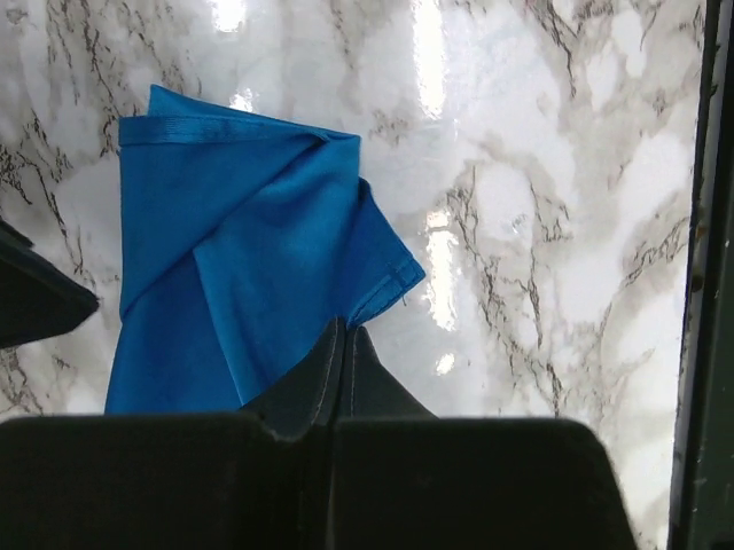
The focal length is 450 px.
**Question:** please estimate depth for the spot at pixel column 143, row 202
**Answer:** 17.6 cm

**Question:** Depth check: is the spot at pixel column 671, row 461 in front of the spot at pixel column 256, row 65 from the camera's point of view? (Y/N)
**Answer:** N

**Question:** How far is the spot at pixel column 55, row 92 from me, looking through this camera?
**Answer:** 16.6 cm

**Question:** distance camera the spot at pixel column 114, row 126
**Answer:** 17.1 cm

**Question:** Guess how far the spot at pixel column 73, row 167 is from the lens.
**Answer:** 17.2 cm

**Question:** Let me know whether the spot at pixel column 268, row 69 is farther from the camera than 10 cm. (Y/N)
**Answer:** Y

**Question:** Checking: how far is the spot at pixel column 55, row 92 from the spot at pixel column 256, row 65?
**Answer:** 7.5 cm

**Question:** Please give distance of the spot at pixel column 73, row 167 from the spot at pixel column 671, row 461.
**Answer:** 31.7 cm

